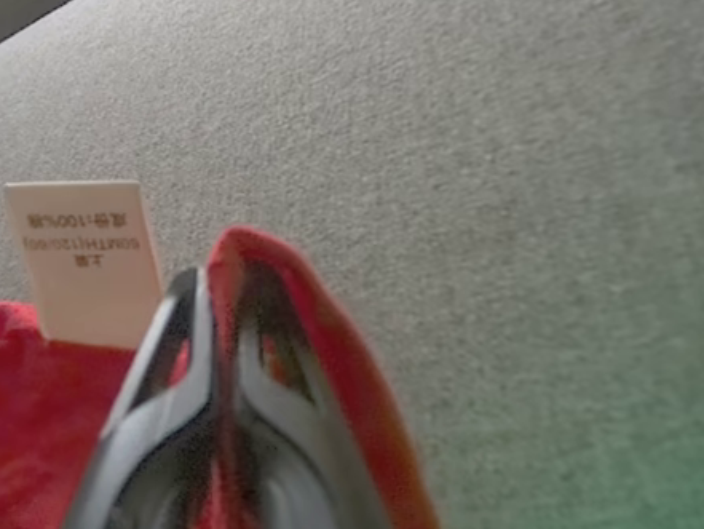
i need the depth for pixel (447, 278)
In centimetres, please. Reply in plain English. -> Looking through the camera, pixel (447, 278) is about 14.4 cm away.
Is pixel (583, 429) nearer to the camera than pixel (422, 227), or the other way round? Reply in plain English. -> Of pixel (422, 227) and pixel (583, 429), the one in front from the camera's view is pixel (583, 429).
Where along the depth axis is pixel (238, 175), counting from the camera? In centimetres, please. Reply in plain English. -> The estimated depth of pixel (238, 175) from the camera is 18.7 cm.
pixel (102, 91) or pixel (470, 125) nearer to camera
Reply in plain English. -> Weighing pixel (102, 91) against pixel (470, 125) for camera distance, the nearer is pixel (470, 125).
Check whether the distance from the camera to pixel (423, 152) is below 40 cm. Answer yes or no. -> Yes.
